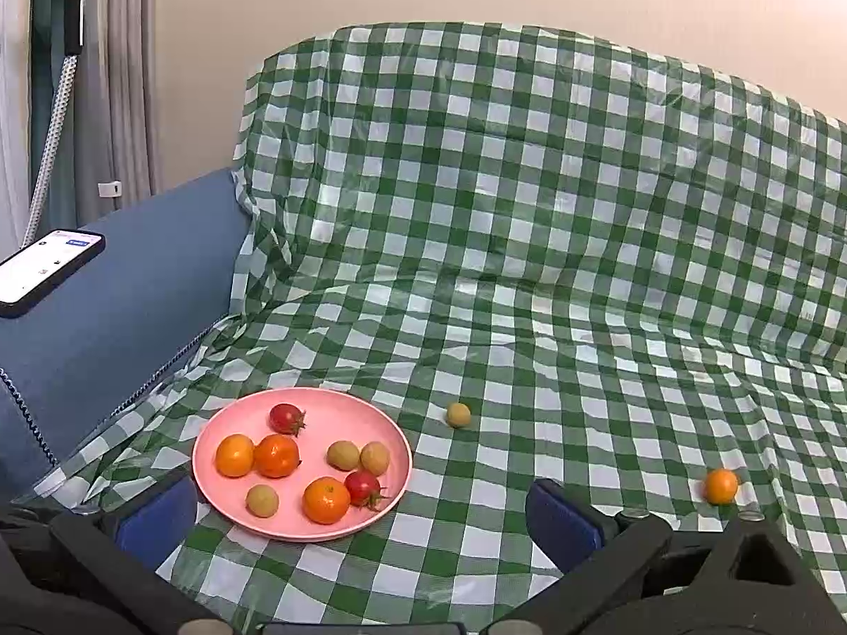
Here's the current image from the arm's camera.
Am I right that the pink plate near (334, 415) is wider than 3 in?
yes
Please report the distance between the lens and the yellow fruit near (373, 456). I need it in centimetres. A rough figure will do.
around 48 cm
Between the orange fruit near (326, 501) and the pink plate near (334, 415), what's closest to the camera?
the orange fruit
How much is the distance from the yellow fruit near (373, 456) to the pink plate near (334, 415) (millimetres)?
around 83 mm
